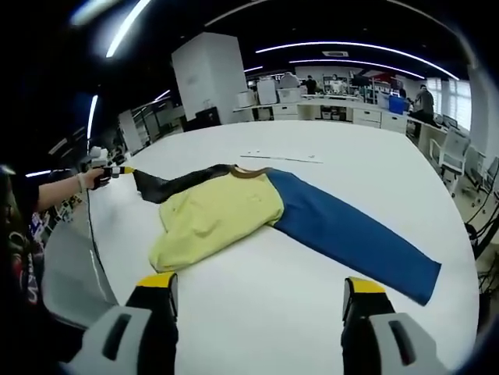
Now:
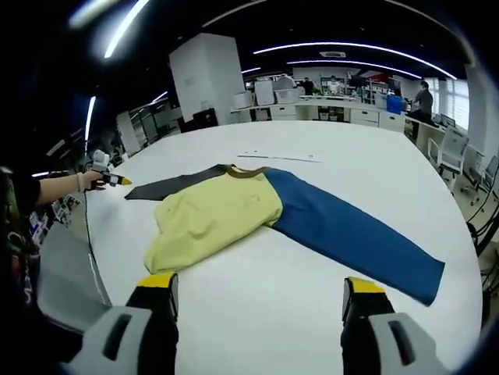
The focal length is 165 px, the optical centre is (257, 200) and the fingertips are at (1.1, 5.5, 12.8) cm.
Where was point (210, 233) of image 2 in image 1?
[214, 231]
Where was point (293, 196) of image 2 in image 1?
[294, 196]
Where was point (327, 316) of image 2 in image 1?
[327, 316]
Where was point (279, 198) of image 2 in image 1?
[281, 198]
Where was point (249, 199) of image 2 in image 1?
[252, 199]
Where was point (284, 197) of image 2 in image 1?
[286, 197]
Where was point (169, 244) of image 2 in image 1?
[173, 243]
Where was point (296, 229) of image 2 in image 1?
[297, 229]
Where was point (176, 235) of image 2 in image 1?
[181, 234]
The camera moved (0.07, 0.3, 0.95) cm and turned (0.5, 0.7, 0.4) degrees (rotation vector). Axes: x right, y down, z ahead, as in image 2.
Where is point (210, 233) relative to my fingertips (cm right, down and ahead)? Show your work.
Match in image 1: (214, 231)
Lens distortion: small
Without the rotation = (214, 231) rotated by (-0.5, -0.7, -0.4) degrees = (212, 233)
Disparity in x = 212 - 210 = 2 px, too small to triangulate
Estimated depth ≈ 26.7 cm
Right of the camera ≈ -8.1 cm
Down from the camera ≈ 5.5 cm
Offset = (right, down, depth) - fingertips = (-8.1, 5.5, 26.7) - (1.1, 5.5, 12.8) = (-9.2, 0.0, 13.9) cm
Between the fingers? no
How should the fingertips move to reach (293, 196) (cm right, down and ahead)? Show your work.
Match in image 1: (294, 196)
Lens distortion: small
Without the rotation = (294, 196) rotated by (-0.5, -0.7, -0.4) degrees = (292, 197)
Disparity in x = 292 - 293 = -1 px, too small to triangulate
Estimated depth ≈ 31.8 cm
Right of the camera = (x - centre x) · depth / focal length = (293 - 257) · 31.8 / 165 = 6.9 cm
Down from the camera = (y - centre y) · depth / focal length = (196 - 200) · 31.8 / 165 = -0.8 cm
Offset = (right, down, depth) - fingertips = (6.9, -0.8, 31.8) - (1.1, 5.5, 12.8) = (5.8, -6.3, 19.0) cm
Between the fingers? no
